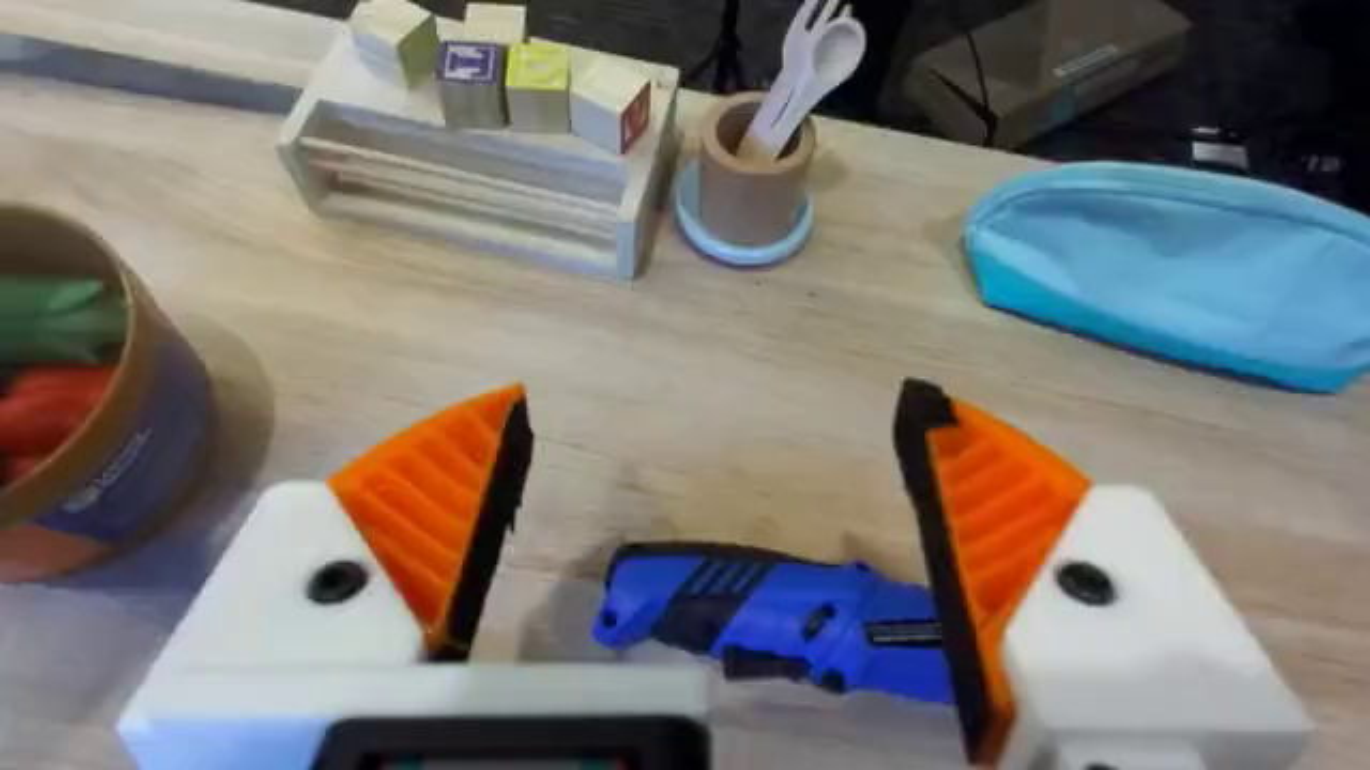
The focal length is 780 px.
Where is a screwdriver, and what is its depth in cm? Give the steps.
Location: (771, 617)
Edges: (772, 677), (787, 556)
Span in the image = √((787 - 772)² + (677 - 556)²) = 122 px
Real span ≈ 4.8 cm
Distance = focal length × real span / span in the image = 780 × 4.8 / 122 = 30.7 cm
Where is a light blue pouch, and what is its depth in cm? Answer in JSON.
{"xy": [1167, 247], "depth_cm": 39.1}
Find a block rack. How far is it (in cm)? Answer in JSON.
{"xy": [482, 129], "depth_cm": 40.0}
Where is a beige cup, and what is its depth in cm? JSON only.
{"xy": [750, 176], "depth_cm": 38.4}
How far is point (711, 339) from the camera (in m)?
0.415
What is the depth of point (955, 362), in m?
0.423
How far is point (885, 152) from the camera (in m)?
0.490
